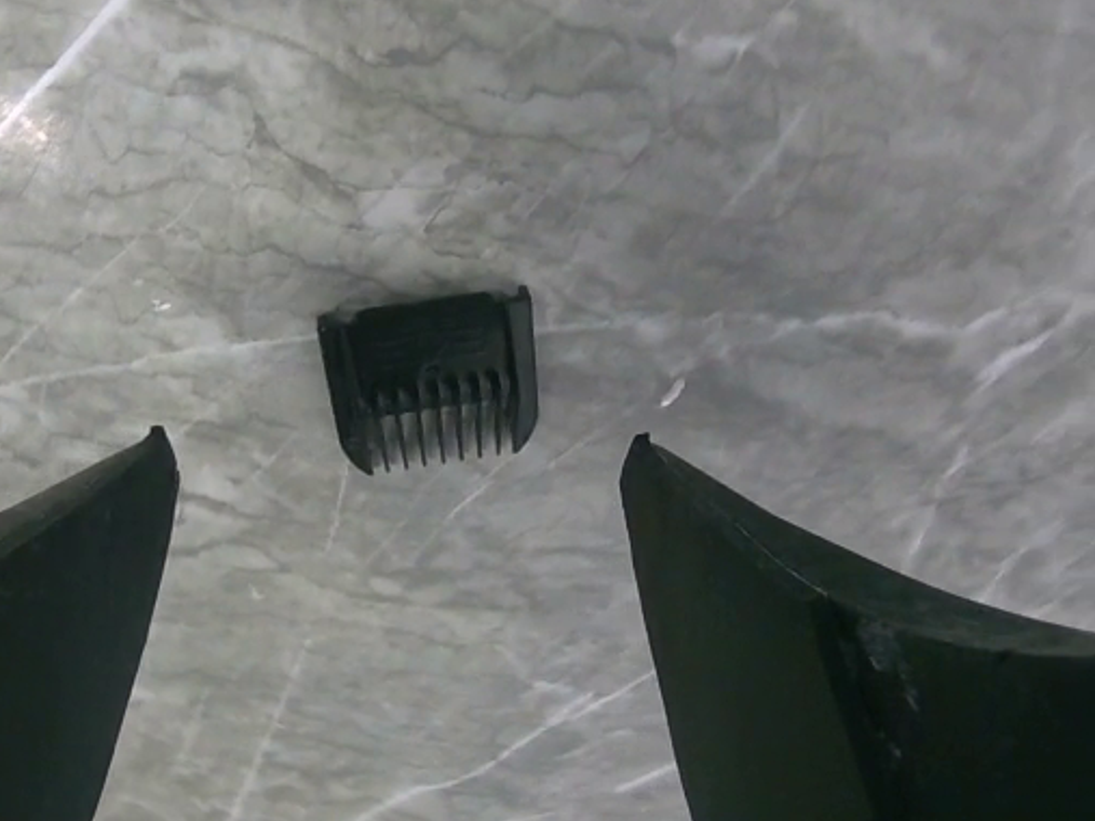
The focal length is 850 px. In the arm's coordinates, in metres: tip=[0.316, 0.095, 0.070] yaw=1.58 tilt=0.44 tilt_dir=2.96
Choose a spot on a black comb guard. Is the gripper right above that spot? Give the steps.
Black comb guard: pixel (430, 379)
Spot straight below the gripper: (385, 342)
Gap right in the image ≈ 0.010 m
Gap up in the image ≈ -0.010 m
Image right, in the arm's axes = (cos(yaw), sin(yaw)) = (cos(1.58), sin(1.58)) = (-0.009, 1.000)
Image up, in the arm's axes = (-sin(yaw), cos(yaw)) = (-1.000, -0.009)
Move = gap right × image right + gap up × image up = 0.010 × (-0.009, 1.000) + (-0.010) × (-1.000, -0.009) = (0.010, 0.010) m
Goal = tip + move = (0.316, 0.095) + (0.010, 0.010) = (0.326, 0.105) m
Length of the move = √(0.010² + 0.010²) = 0.014 m
Lined up (within 0.02 m)? 0.014 < 0.02, so yes
